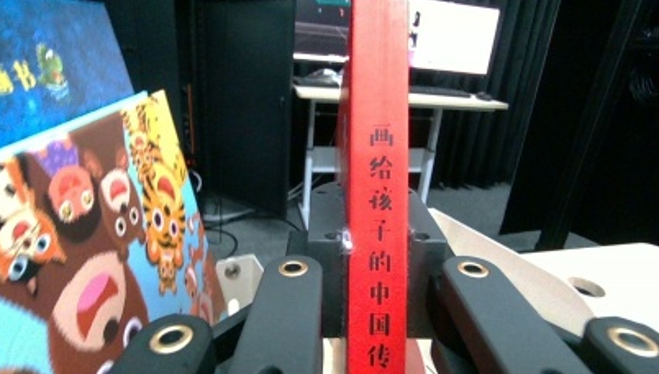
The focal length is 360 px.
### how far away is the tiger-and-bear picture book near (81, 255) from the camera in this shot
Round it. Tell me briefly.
Maybe 9cm.

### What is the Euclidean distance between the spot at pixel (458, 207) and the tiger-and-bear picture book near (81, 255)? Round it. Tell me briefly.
The distance is about 255cm.

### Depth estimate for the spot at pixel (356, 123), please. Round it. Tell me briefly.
I'd say 7cm.

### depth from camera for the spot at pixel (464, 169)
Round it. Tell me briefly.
Depth: 273cm.

